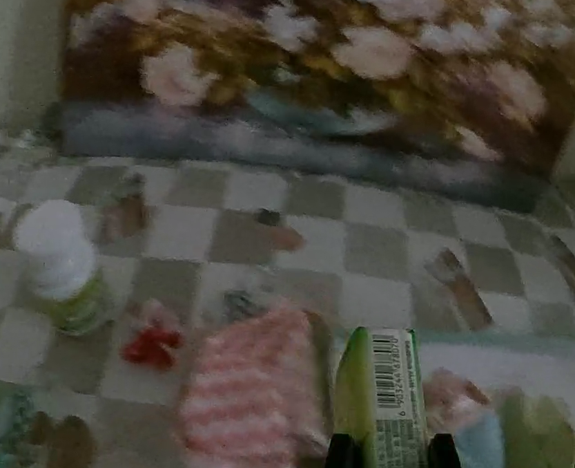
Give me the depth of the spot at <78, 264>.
Around 276 millimeters.

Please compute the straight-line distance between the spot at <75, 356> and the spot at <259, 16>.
I'd say 348 millimeters.

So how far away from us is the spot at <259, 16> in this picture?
Looks like 394 millimeters.

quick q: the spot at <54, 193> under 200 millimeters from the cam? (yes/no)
No.

